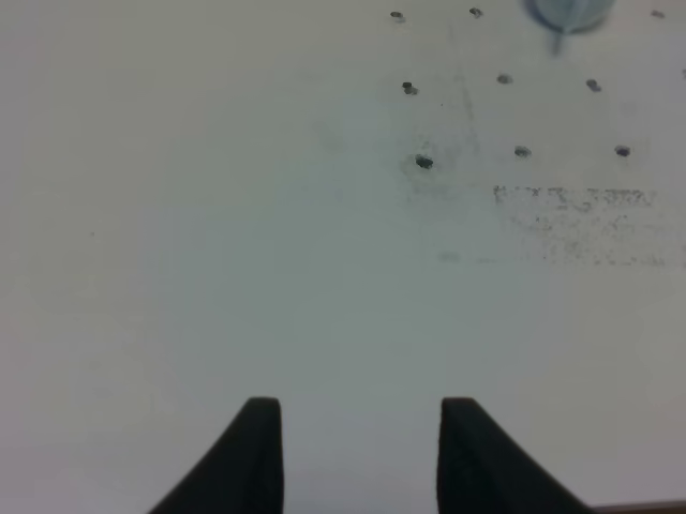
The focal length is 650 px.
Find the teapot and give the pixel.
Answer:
[568, 12]

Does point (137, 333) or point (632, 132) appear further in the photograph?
point (632, 132)

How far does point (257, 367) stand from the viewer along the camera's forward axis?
1.115 feet

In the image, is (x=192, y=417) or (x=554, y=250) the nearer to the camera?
(x=192, y=417)

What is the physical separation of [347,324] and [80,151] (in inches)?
7.99

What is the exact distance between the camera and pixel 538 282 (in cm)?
38.6

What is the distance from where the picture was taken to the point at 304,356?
346 mm

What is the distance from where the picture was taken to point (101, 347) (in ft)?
1.112

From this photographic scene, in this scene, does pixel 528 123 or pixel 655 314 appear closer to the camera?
pixel 655 314

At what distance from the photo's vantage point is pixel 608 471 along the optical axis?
32.8 centimetres

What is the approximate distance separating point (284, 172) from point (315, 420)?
0.536 ft

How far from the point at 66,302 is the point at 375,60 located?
0.271 m

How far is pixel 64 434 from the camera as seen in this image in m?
0.313

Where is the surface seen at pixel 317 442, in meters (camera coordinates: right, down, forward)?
(-0.015, 0.090, 0.322)

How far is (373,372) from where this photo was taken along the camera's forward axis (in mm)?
345

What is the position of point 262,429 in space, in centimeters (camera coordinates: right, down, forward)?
(-1.4, 2.7, 10.3)

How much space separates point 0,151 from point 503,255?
1.034 ft

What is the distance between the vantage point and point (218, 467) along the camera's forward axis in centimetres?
9.2
